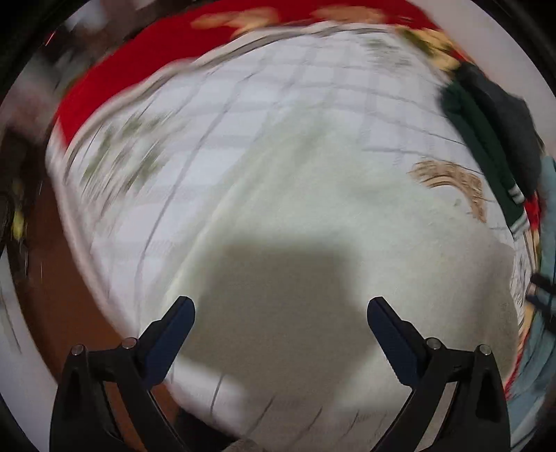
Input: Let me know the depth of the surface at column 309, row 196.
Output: Around 19.8 centimeters
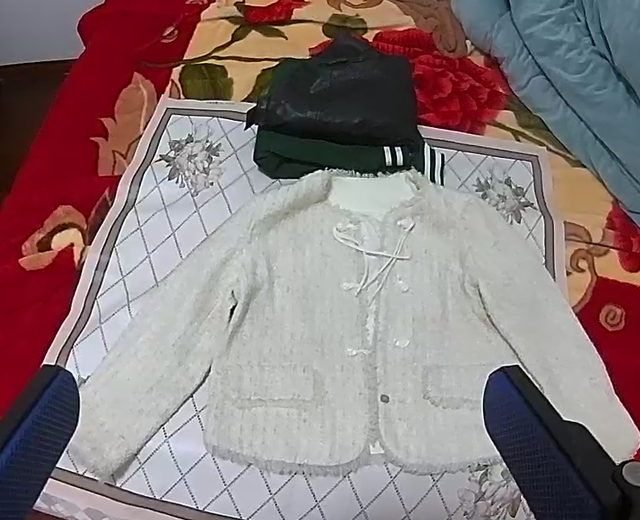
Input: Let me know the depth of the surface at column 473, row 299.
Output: Around 81.5 centimeters
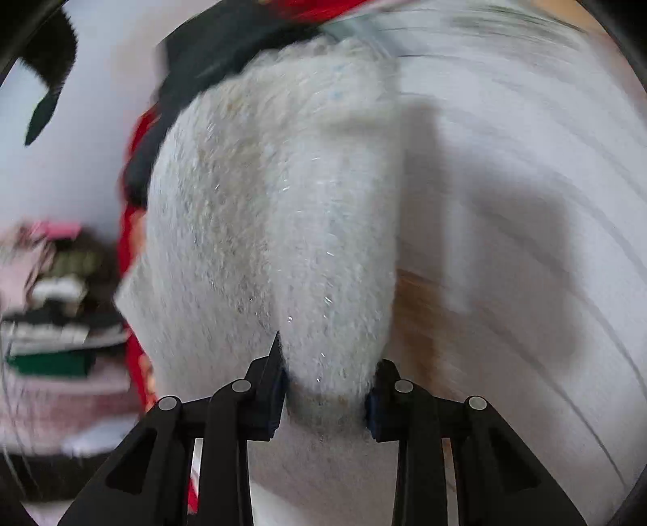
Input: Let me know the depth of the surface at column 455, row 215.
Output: Around 9.7 centimeters
